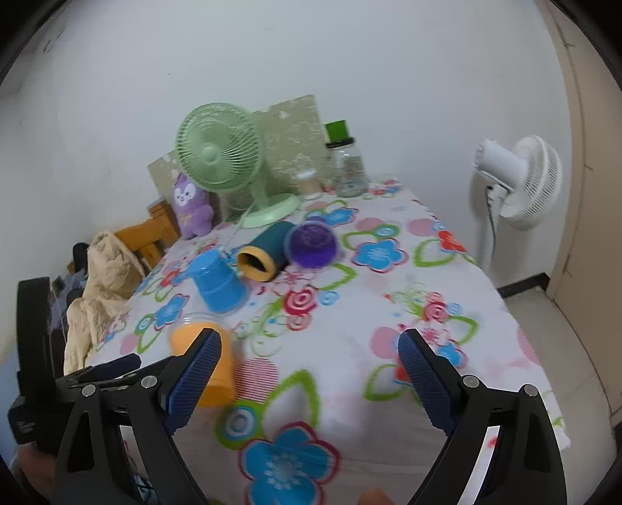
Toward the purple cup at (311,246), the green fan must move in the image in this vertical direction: down.
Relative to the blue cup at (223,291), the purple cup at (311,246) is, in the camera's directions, 5 in to the right, 3 in up and 2 in forward.
